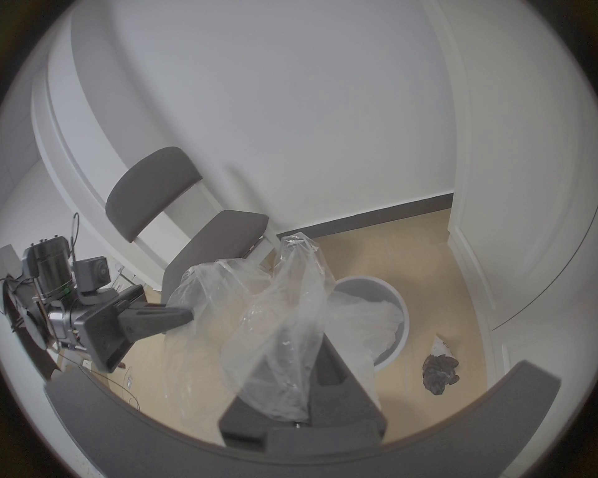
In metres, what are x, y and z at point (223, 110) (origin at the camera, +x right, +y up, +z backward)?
(-0.302, 0.517, -0.496)

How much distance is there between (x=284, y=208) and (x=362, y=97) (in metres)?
0.595

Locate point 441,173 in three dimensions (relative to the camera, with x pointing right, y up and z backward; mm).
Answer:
(612, 286, -519)

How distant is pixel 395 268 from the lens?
591mm

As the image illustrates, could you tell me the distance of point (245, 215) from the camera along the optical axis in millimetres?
465

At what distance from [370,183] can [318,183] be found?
8.96 inches

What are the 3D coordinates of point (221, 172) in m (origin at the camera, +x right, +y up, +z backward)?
(-0.381, 0.329, -0.714)

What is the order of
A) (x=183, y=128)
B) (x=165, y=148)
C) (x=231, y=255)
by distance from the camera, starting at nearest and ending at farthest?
(x=231, y=255), (x=165, y=148), (x=183, y=128)

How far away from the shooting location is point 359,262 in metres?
0.691

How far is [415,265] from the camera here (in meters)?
0.551

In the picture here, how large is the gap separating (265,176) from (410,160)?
0.626 meters

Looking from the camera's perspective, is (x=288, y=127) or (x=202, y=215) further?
(x=202, y=215)

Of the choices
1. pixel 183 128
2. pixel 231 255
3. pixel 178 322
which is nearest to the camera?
pixel 178 322

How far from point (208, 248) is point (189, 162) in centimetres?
37.5

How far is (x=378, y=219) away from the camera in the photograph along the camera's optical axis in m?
0.763

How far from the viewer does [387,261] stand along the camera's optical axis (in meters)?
0.625

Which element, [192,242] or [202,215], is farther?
[202,215]

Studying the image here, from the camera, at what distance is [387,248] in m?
0.666

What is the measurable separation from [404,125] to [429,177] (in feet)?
0.841

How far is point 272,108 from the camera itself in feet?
1.590

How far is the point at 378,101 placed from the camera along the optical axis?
407mm

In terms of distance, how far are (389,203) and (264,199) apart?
609mm

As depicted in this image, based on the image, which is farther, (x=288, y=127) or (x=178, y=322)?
(x=288, y=127)
